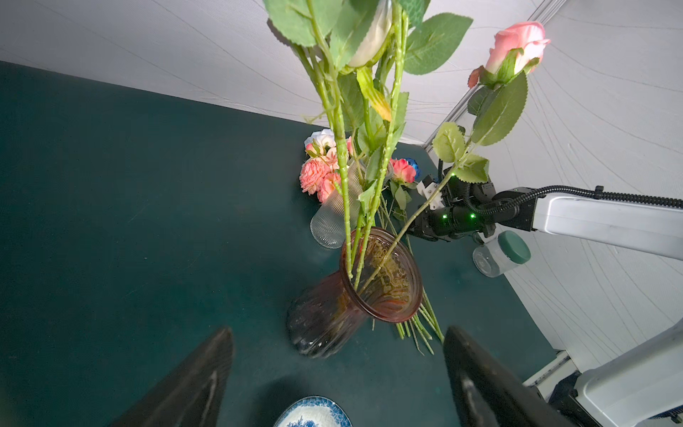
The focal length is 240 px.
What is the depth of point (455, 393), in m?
0.089
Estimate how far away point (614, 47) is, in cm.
55.7
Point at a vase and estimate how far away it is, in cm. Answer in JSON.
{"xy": [331, 310], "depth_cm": 28.5}
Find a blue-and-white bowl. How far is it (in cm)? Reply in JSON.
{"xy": [314, 411], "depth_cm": 30.5}
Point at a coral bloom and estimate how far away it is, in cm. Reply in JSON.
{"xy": [314, 169], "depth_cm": 49.8}
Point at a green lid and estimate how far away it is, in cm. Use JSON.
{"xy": [513, 246], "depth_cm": 59.5}
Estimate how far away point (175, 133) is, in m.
0.485
